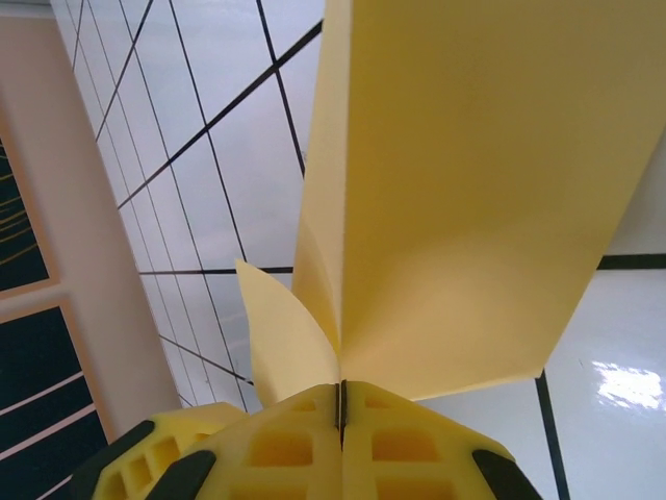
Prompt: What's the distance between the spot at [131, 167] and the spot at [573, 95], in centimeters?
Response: Approximately 47.9 centimeters

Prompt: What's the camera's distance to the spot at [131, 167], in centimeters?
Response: Approximately 47.0 centimeters

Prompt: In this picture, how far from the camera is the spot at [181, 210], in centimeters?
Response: Approximately 37.0 centimeters

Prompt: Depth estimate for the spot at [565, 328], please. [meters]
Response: Approximately 0.118 meters

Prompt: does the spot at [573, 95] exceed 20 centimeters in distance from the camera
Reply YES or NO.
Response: NO

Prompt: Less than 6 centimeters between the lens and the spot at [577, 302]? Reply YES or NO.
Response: NO

